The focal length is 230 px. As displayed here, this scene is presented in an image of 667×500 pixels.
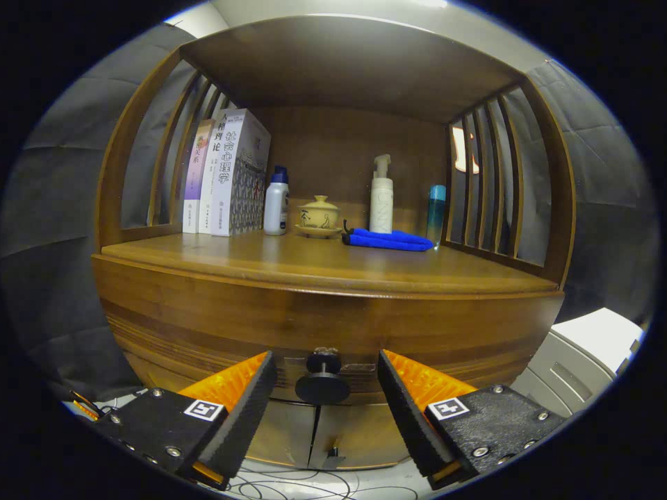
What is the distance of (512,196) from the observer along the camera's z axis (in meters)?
0.26

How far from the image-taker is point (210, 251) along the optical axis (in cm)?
20.6

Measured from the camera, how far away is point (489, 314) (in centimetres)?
15.7

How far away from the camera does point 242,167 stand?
331 millimetres

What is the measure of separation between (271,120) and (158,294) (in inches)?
19.91

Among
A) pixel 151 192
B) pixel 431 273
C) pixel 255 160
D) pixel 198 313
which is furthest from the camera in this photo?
pixel 255 160

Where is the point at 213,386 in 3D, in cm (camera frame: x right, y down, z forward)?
(-6.2, 8.0, 8.4)

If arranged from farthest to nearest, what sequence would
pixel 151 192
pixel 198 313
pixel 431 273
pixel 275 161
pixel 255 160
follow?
pixel 275 161 → pixel 255 160 → pixel 151 192 → pixel 431 273 → pixel 198 313

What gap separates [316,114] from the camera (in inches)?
17.77

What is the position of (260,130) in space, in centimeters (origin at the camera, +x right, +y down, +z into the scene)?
(-13.8, -26.8, 36.6)

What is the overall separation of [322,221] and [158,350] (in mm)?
320

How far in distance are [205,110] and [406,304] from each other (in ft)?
1.54

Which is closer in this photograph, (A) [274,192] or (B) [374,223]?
(A) [274,192]

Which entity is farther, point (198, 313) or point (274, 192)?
point (274, 192)

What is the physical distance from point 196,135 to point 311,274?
14.15 inches

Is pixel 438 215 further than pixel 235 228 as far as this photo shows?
Yes

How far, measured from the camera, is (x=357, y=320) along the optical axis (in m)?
0.15

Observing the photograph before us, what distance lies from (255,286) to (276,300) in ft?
0.06

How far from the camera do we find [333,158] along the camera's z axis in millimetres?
474

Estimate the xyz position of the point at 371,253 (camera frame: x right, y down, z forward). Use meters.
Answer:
(0.047, 0.005, 0.280)

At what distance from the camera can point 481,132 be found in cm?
31.2

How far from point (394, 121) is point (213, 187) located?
0.44 meters

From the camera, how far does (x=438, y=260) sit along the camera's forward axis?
274 millimetres
